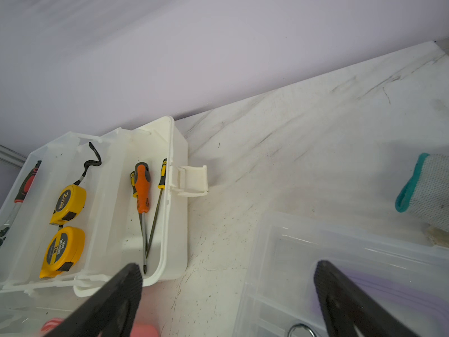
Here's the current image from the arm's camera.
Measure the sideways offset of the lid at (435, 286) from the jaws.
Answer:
right by 0.220 m
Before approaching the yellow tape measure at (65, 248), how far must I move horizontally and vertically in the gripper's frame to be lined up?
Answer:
left by 0.248 m, then down by 0.147 m
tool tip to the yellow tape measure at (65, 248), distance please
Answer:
0.321 m
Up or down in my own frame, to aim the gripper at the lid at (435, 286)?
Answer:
down
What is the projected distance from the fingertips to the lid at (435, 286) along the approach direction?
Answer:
0.064 m
